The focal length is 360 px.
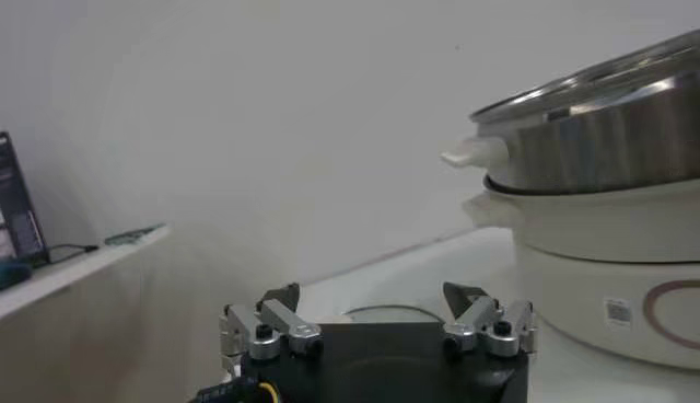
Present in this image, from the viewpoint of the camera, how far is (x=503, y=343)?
0.482 feet

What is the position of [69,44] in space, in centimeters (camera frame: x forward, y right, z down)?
(67.4, -53.0, -30.7)

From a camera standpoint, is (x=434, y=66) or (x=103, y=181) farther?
(x=103, y=181)

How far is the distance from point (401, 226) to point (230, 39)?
0.468 meters

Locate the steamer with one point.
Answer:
(613, 142)

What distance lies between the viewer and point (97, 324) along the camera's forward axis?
79.1cm

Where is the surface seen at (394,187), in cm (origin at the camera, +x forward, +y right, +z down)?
(68.6, 8.4, -3.7)

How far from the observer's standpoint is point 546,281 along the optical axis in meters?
0.311

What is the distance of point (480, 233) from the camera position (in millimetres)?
653

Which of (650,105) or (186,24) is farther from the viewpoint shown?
(186,24)

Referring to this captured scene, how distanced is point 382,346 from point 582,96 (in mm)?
210

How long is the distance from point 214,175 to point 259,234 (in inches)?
5.71

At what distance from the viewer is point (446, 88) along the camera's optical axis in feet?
2.108

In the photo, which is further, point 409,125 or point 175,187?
point 175,187

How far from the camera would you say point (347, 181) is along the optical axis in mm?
691

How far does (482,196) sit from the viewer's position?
0.357 meters

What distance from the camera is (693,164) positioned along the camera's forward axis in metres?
0.211

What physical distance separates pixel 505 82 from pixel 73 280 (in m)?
0.707
